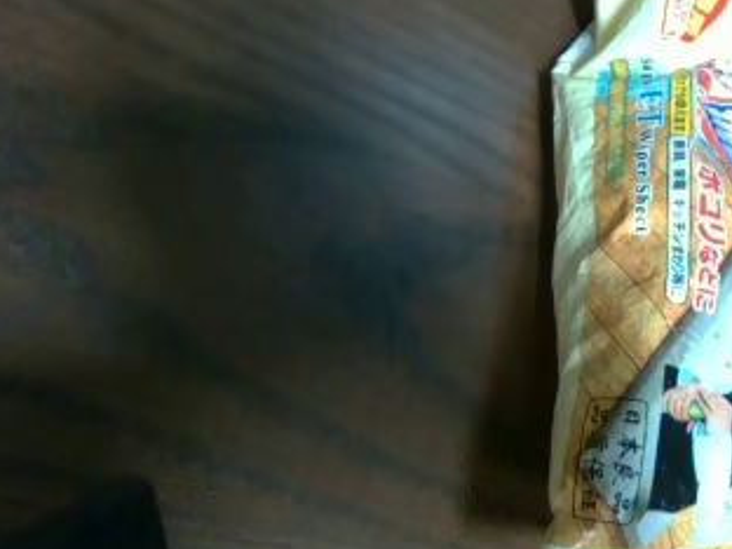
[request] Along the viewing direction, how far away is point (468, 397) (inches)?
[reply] About 7.8 in.
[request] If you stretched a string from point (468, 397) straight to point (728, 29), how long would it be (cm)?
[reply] About 13.0 cm.
